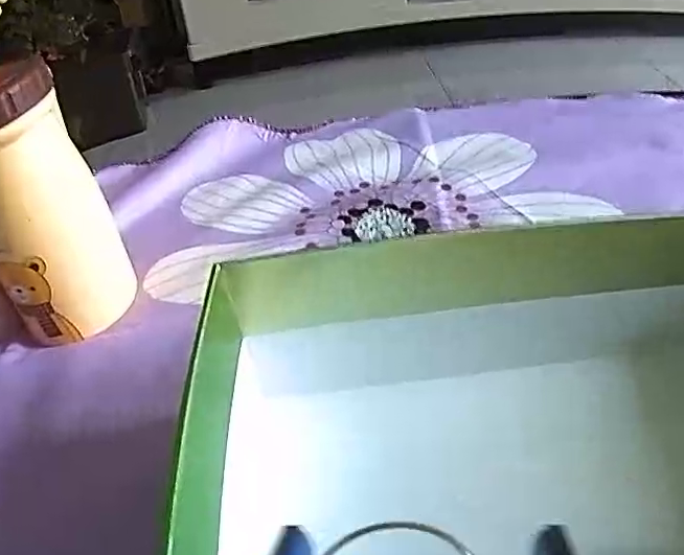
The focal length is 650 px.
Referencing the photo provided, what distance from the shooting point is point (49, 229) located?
0.936 ft

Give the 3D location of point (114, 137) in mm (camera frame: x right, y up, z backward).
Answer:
(-600, 381, -1600)

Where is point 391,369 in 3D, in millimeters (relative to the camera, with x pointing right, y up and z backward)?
(20, -37, -255)

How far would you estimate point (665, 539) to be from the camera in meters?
0.186

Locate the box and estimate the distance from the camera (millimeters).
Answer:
[188,467], 164 millimeters

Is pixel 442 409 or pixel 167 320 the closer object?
pixel 442 409

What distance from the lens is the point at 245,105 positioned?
5.340 feet

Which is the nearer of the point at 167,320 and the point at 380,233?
the point at 167,320

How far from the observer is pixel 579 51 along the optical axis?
1676mm

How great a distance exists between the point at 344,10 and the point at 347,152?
1.386 metres

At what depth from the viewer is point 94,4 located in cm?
162.3

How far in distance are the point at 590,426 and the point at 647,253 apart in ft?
0.231

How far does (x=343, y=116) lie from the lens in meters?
1.493

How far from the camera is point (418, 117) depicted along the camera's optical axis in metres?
0.447

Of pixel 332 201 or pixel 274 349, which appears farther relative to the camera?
pixel 332 201

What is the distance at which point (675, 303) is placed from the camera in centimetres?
23.4

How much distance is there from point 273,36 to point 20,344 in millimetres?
1516

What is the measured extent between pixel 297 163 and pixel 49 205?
0.184 metres
